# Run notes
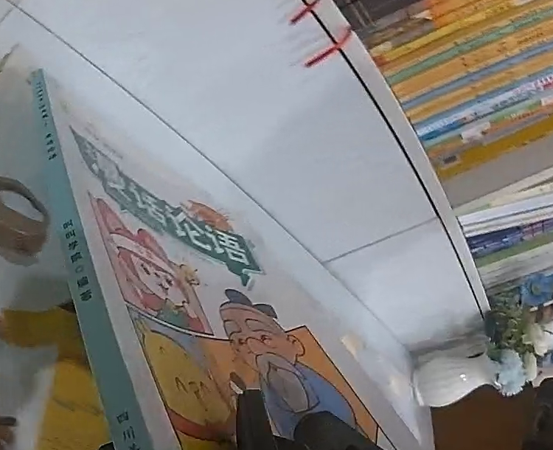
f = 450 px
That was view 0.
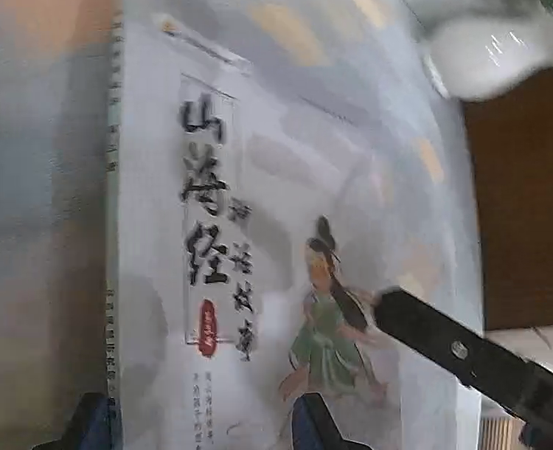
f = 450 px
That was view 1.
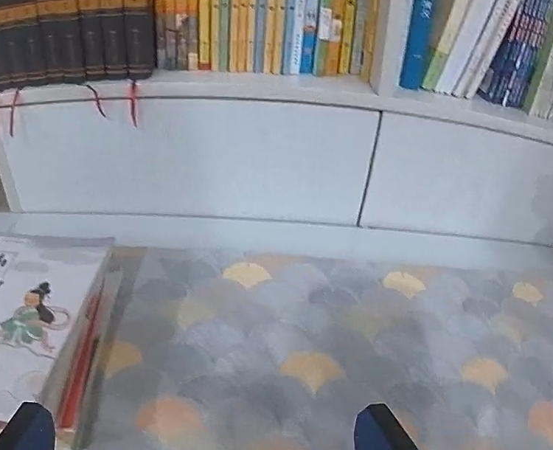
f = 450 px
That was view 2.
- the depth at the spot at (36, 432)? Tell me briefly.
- Around 87 mm.
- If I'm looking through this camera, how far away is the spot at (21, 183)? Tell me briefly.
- Somewhere near 556 mm.
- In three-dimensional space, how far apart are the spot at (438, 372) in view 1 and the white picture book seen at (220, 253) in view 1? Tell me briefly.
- That's roughly 249 mm.
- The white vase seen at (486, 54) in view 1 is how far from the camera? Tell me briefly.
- Roughly 451 mm from the viewpoint.
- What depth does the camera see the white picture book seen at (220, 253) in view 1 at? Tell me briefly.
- 167 mm from the camera.
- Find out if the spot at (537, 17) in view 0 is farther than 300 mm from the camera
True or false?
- True.
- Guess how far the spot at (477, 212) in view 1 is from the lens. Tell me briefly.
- The spot at (477, 212) in view 1 sits about 559 mm away.
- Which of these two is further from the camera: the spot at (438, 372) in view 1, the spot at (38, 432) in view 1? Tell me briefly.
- Probably the spot at (438, 372) in view 1.
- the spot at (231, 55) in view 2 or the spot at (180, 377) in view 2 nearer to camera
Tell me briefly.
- It looks like the spot at (180, 377) in view 2 is nearer.
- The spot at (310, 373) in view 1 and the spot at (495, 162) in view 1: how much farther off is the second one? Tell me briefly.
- 363 mm, approximately.
